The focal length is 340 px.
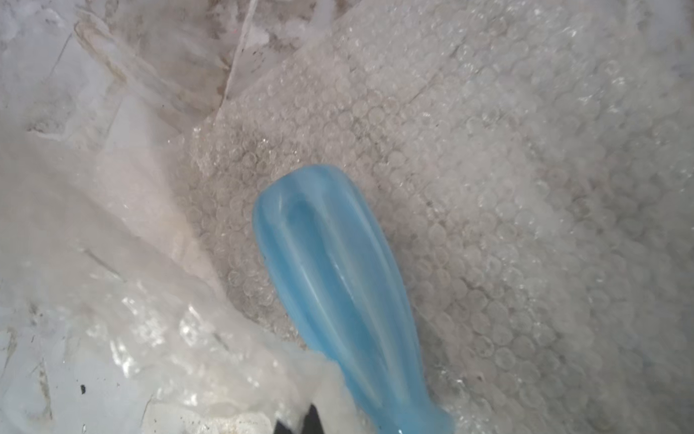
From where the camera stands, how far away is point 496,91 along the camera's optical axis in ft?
0.70

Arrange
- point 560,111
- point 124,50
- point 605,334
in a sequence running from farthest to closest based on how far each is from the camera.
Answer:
point 124,50 → point 560,111 → point 605,334

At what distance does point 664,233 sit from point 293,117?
0.20m

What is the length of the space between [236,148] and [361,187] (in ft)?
0.28

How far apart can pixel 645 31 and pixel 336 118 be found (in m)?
0.17

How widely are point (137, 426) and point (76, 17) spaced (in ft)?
0.96

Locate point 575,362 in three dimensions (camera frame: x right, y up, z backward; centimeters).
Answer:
(10.9, -6.6, -17.9)

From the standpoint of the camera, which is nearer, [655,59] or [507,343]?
[507,343]

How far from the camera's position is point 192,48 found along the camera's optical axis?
236mm

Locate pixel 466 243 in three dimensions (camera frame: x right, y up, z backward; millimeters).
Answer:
(63, -14, -194)

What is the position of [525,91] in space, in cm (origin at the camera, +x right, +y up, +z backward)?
(9.9, 6.6, -21.1)

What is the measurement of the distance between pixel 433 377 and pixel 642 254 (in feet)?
0.38

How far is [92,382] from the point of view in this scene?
0.618ft

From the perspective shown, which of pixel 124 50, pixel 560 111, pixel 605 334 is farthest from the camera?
pixel 124 50

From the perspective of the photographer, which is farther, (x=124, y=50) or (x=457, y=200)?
(x=124, y=50)

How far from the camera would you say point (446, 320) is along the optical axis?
0.609 ft

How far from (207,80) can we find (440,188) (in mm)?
170

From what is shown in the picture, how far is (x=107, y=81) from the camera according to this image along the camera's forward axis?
0.773 ft

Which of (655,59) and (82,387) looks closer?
(82,387)

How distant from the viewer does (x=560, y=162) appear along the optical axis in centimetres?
20.2

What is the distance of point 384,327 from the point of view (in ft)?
0.47

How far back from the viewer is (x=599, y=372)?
0.583ft

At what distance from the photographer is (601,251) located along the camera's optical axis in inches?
7.49
